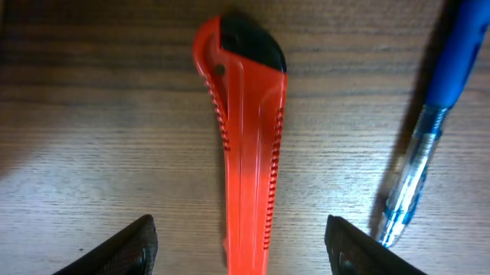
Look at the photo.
How far left or right should I steer the arm to line up with the blue pen at (458, 56)?
=> right by 8.7 cm
fingertips to the blue pen at (458, 56), forward component along the tool axis only?
=> 3.2 cm
wrist view, how much up or down to line the jaws with the blue pen at (458, 56)?
=> up by 5.9 cm
